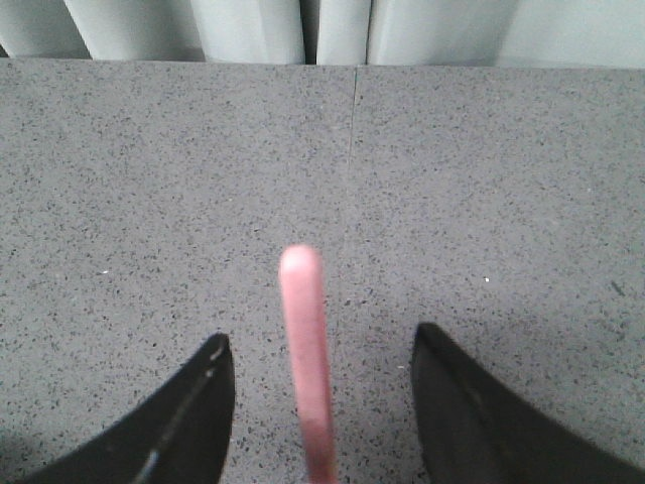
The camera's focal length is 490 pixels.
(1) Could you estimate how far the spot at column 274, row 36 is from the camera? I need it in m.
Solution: The spot at column 274, row 36 sits about 0.40 meters away.
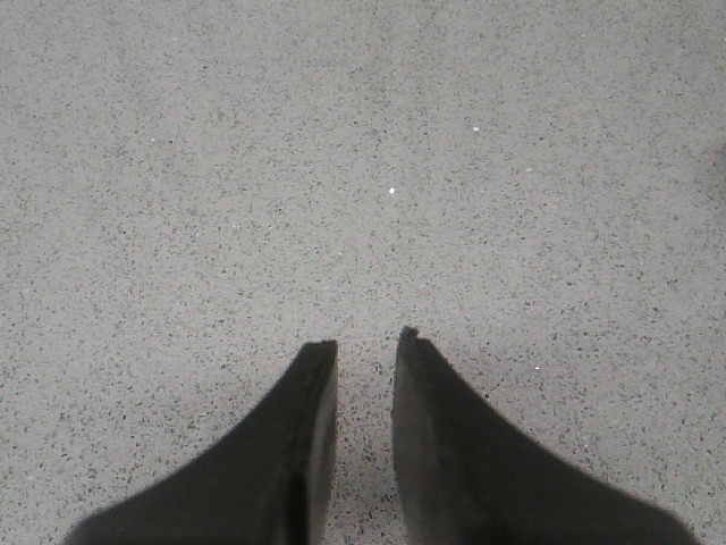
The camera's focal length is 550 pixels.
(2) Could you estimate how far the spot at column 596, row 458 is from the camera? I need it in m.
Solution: The spot at column 596, row 458 sits about 0.32 meters away.
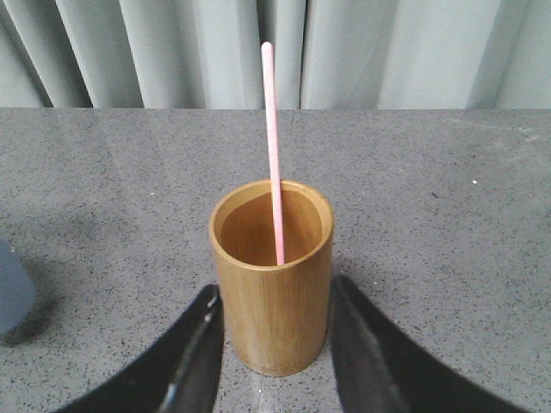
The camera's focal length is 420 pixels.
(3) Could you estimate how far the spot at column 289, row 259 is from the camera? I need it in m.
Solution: The spot at column 289, row 259 sits about 0.35 meters away.
